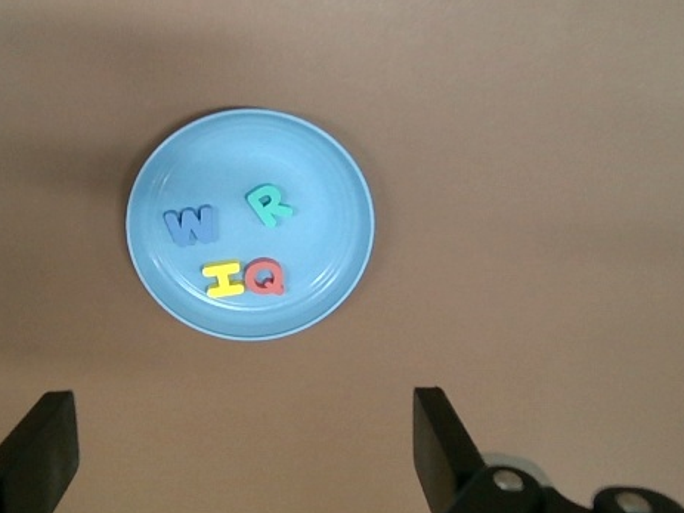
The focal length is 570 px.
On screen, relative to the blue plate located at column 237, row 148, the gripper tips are lower.
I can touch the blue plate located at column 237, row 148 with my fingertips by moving 0.9 inches left, 2.2 inches up and 11.9 inches forward.
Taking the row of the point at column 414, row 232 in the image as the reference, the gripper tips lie below it.
